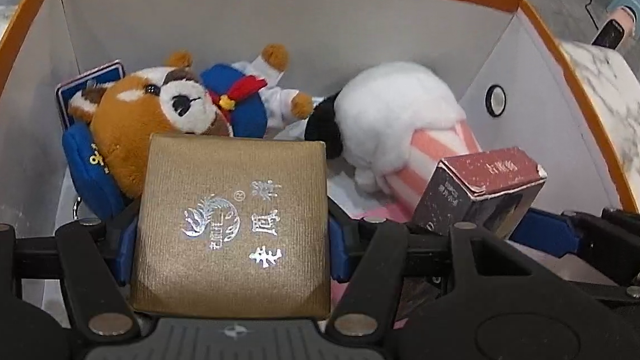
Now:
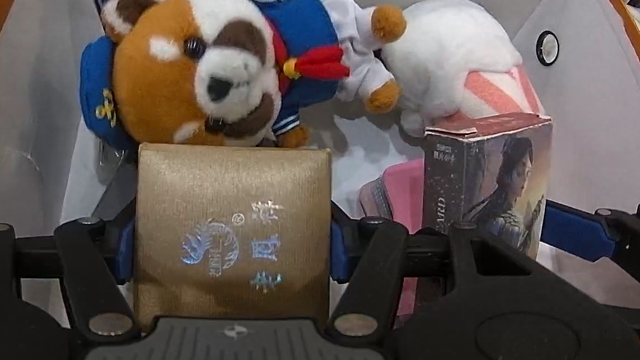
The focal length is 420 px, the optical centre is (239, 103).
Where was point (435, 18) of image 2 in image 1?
[385, 82]
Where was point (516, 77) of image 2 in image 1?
[459, 132]
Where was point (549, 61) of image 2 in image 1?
[498, 112]
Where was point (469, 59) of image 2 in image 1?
[415, 119]
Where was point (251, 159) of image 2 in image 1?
moved
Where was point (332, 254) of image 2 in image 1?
on the gripper
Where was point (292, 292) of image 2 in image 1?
hidden
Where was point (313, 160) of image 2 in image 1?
moved
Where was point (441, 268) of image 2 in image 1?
on the gripper
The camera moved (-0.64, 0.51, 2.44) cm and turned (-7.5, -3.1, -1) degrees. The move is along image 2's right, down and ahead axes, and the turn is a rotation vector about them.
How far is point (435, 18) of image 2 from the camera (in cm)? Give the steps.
Same point in image 1: (385, 82)
Lens distortion: too large to triangulate
Estimated depth ≈ 19.1 cm
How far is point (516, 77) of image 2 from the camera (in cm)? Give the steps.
Same point in image 1: (459, 132)
Lens distortion: too large to triangulate
Estimated depth ≈ 17.1 cm
